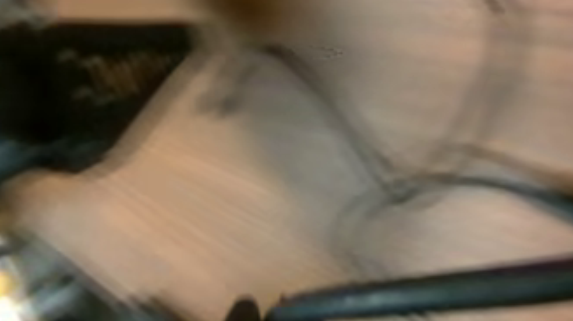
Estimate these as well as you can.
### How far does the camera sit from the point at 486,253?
Approx. 27.3 cm.

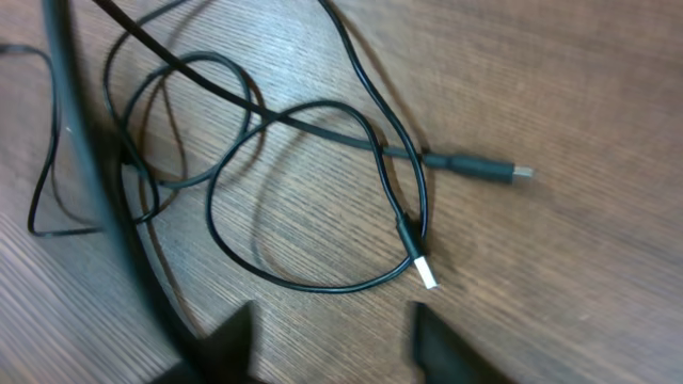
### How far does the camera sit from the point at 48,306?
Approx. 25.1 cm.

